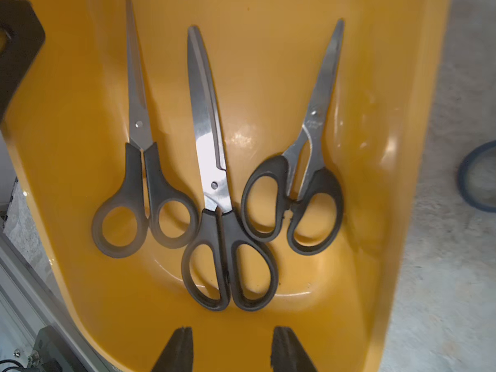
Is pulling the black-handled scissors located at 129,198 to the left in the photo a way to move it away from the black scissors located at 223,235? yes
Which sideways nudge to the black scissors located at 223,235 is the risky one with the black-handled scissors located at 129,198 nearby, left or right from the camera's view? left
